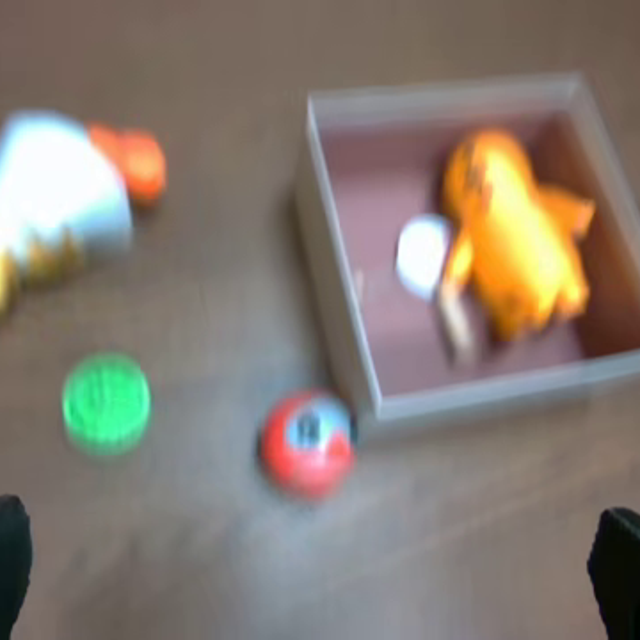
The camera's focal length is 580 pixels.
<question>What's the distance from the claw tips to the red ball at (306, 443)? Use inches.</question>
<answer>9.1 inches</answer>
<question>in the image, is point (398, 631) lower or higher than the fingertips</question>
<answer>Lower</answer>
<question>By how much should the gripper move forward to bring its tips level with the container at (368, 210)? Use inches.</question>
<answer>14.2 inches</answer>
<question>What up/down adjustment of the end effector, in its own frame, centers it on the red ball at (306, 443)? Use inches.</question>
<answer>Down: 5.2 inches</answer>
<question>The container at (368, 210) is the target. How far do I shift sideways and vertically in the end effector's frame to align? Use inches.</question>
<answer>Right: 1.7 inches and down: 1.8 inches</answer>
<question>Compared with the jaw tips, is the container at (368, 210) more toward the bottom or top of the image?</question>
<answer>Top</answer>
